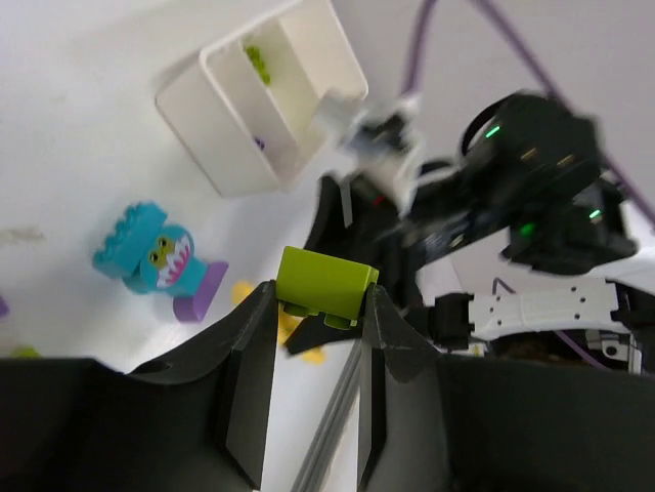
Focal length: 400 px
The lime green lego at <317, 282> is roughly 2.0 cm across.
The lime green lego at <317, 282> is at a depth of 13.9 cm.
